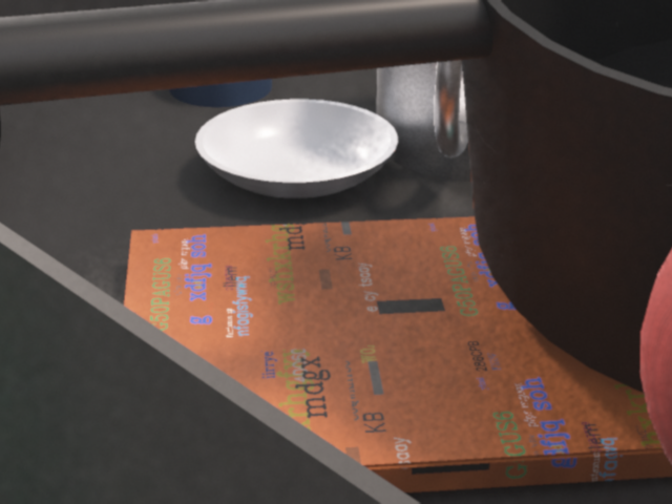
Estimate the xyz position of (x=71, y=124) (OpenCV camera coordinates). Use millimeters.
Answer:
(-122, -59, 620)

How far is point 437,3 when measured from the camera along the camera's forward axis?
1.180ft

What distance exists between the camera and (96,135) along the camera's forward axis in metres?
0.608

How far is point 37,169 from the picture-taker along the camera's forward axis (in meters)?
0.577

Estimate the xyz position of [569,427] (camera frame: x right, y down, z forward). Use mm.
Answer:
(68, 52, 389)

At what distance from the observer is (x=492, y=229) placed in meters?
0.426

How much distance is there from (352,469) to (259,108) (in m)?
0.398

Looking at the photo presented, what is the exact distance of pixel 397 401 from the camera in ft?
1.317

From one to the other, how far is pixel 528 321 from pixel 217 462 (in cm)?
21.0

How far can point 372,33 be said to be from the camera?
1.162 feet

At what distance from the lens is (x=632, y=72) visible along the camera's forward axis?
511 millimetres

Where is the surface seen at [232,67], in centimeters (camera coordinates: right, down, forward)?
(-2.7, -4.8, 34.7)

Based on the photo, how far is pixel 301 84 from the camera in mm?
663

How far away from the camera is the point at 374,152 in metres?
0.570

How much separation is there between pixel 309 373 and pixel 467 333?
0.056m
